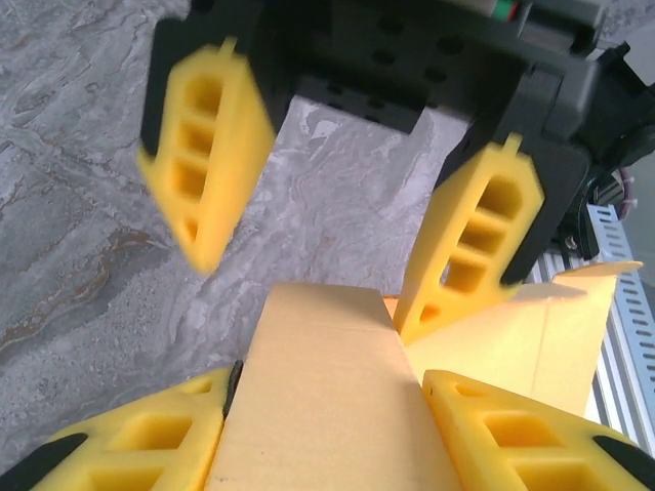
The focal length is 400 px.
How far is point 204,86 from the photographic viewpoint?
0.111 m

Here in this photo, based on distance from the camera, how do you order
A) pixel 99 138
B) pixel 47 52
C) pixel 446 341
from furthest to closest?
pixel 47 52, pixel 99 138, pixel 446 341

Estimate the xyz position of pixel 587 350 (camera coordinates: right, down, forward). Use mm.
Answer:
(121, 49, 184)

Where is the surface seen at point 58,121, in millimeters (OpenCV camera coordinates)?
(-250, -115, 372)

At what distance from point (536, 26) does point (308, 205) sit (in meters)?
0.289

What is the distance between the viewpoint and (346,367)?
9.1cm

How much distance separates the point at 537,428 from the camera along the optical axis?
0.067 meters

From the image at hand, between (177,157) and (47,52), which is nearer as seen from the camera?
(177,157)

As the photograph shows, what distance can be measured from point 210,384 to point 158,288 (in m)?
0.261

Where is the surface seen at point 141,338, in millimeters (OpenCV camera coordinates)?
(-138, 70, 299)

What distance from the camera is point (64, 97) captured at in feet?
1.266

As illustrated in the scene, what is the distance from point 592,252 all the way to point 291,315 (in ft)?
1.359

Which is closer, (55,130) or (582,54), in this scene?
(582,54)

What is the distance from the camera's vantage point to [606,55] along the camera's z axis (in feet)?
1.145

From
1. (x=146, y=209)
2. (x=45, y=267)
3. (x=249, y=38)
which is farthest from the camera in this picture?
(x=146, y=209)

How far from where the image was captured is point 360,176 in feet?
1.351

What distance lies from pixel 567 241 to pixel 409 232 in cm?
17.4

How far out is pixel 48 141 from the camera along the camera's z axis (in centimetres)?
36.1

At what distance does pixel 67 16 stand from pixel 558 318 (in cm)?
54.3

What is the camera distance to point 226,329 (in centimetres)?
31.5

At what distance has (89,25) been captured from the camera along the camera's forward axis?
1.431 feet

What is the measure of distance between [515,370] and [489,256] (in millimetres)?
97

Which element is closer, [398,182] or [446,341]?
[446,341]
